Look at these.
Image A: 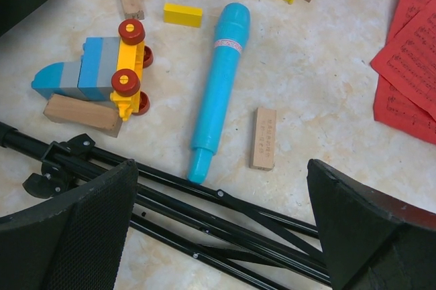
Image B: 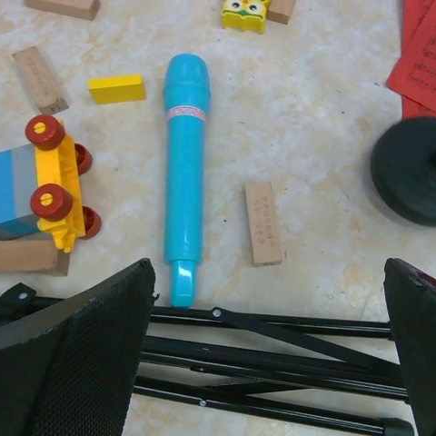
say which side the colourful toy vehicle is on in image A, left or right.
left

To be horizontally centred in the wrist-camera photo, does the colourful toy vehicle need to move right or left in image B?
right

